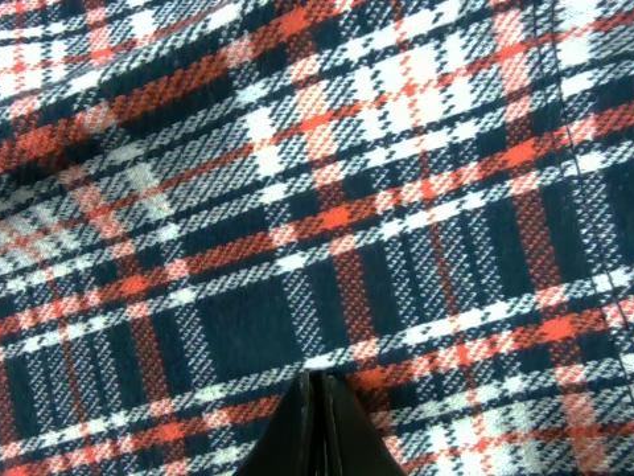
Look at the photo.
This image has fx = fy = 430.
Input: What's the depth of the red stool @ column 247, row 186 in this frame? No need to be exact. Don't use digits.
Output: Not in this picture.
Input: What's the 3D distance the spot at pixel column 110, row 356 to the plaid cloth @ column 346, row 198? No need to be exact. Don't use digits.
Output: Seven centimetres.
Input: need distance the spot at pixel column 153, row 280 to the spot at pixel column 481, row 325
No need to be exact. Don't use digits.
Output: Seven centimetres.
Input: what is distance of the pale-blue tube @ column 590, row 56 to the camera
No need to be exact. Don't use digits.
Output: Not found.
